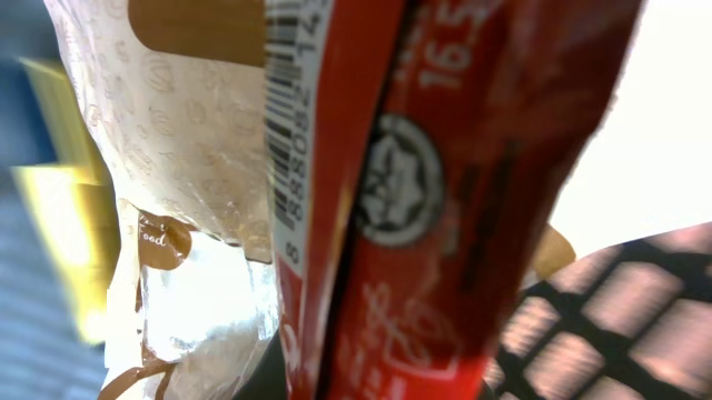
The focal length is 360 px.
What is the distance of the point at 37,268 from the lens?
0.532 feet

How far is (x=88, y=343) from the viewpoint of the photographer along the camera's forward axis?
180 millimetres

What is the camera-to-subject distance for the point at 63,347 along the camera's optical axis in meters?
0.18

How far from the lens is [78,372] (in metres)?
0.18

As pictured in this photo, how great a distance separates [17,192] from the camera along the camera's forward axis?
0.489 feet

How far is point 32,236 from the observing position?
0.515 ft

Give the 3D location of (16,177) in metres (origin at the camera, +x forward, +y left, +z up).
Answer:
(0.147, 0.140, 0.010)

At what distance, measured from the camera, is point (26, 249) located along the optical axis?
158 mm

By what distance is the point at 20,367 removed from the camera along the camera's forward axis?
17.8 centimetres

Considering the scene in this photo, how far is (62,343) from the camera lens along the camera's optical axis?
0.18 meters
